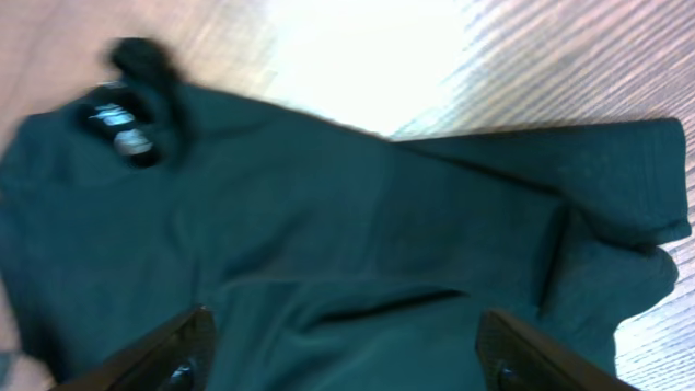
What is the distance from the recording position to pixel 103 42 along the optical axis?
0.27 m

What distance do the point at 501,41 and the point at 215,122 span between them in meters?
0.20

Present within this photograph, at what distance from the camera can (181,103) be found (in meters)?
0.27

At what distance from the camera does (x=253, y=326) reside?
1.056 feet

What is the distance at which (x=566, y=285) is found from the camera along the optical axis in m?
0.24

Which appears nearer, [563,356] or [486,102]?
[563,356]

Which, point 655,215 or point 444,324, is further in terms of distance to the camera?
point 444,324

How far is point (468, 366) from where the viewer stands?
0.28 m

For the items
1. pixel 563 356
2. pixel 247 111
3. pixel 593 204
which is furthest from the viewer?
pixel 247 111

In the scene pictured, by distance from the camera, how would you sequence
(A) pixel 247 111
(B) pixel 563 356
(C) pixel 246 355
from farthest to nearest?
(C) pixel 246 355 → (A) pixel 247 111 → (B) pixel 563 356

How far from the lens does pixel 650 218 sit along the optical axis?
0.726 feet

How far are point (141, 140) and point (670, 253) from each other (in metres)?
0.39

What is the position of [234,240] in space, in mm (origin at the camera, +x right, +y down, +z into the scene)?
(-95, 38, 299)

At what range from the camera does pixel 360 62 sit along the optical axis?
233mm

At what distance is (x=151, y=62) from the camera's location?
260 millimetres

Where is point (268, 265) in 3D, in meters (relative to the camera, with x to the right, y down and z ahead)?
(-0.066, 0.059, 0.298)

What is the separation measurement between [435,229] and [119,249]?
28.9 cm

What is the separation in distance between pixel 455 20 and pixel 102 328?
1.438 ft

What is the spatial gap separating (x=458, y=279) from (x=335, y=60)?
17.9 centimetres

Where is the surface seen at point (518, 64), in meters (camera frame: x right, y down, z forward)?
(0.103, -0.079, 0.213)

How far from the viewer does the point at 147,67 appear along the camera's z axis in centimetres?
26.0

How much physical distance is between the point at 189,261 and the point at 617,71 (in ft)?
1.13
